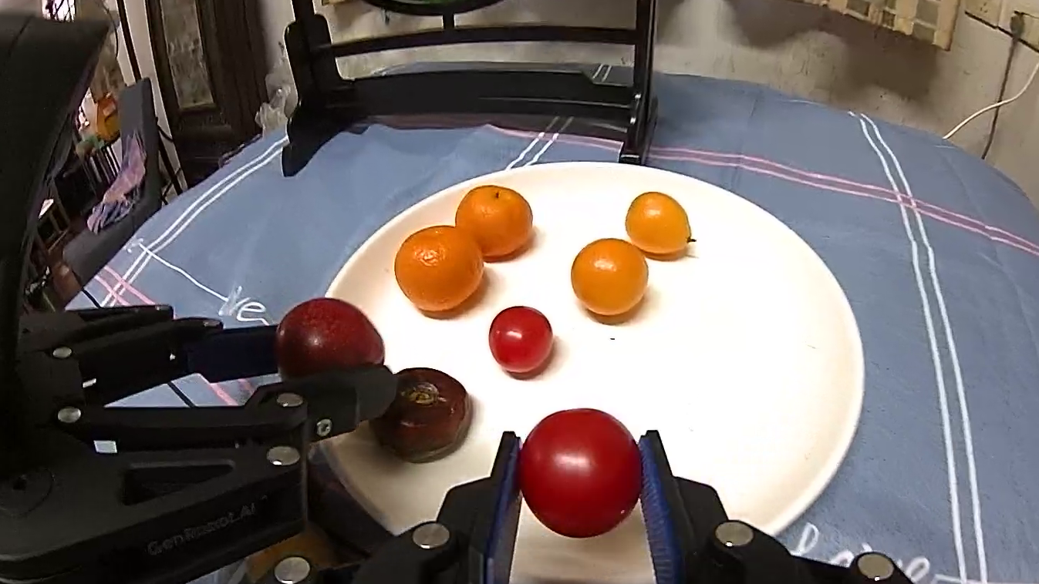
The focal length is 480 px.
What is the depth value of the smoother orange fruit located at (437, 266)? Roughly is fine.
22 centimeters from the camera.
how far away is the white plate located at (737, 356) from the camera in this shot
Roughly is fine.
That's 22 centimeters.
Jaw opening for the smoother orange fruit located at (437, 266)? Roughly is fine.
That'd be about 4 centimeters.
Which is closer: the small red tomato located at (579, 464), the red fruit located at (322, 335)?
Should be the small red tomato.
